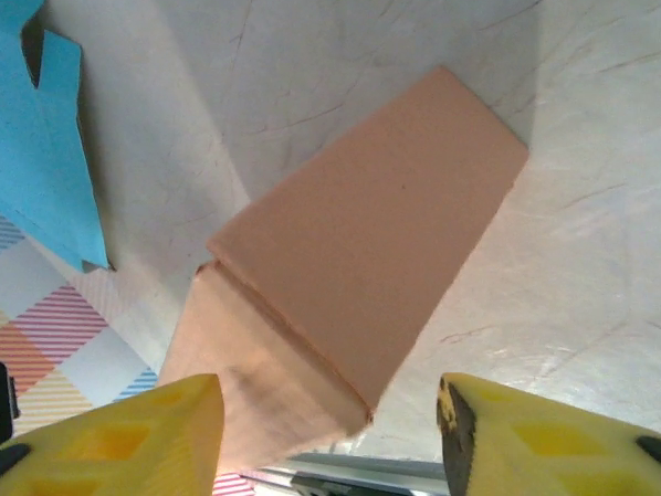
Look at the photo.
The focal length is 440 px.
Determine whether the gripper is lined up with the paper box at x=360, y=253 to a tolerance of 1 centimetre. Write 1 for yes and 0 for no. 0
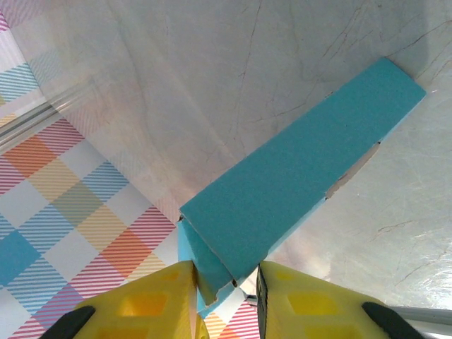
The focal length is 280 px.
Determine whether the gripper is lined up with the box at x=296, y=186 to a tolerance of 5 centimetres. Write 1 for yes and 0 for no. 1
